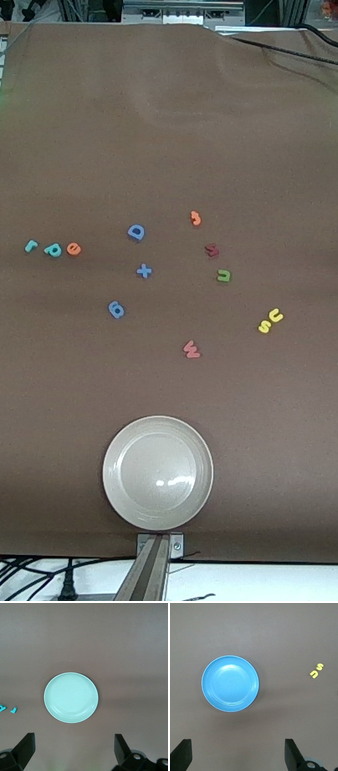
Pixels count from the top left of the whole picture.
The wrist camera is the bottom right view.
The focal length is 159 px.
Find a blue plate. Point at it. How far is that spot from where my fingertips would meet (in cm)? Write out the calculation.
Where the fingertips would meet: pixel (238, 742), depth: about 16.4 cm
Blue plate: pixel (230, 683), depth: about 56.3 cm
Ahead = object depth - fingertip depth = 56.3 - 16.4 = 39.9 cm
Right of the fingertips: about -5.4 cm
Down from the fingertips: about -5.8 cm
Distance = sqrt(ahead^2 + right^2 + down^2) = sqrt(39.9^2 + (-5.4)^2 + (-5.8)^2) = 40.7 cm
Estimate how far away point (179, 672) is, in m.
0.561
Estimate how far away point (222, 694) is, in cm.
56.5
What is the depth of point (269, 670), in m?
0.564
